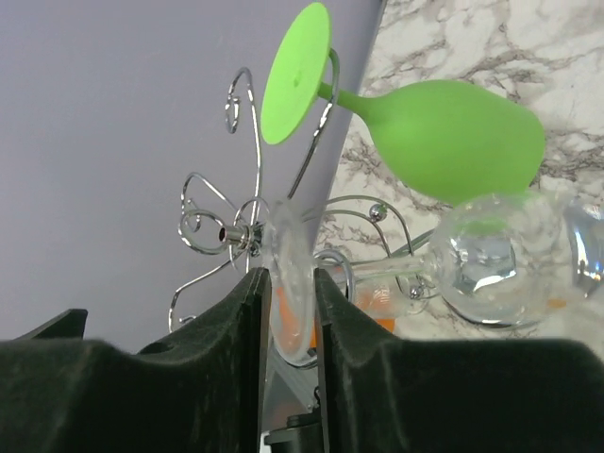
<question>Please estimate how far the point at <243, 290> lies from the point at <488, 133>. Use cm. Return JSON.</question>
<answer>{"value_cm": 19.5}</answer>
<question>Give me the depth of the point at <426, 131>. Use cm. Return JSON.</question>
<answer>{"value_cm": 22.1}</answer>
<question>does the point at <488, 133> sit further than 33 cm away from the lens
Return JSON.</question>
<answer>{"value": false}</answer>
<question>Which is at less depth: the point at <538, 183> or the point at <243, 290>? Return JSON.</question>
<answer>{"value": "point at <243, 290>"}</answer>
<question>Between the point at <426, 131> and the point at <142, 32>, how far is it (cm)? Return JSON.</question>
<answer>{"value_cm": 49.0}</answer>
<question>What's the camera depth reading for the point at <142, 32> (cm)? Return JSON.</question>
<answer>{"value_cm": 52.9}</answer>
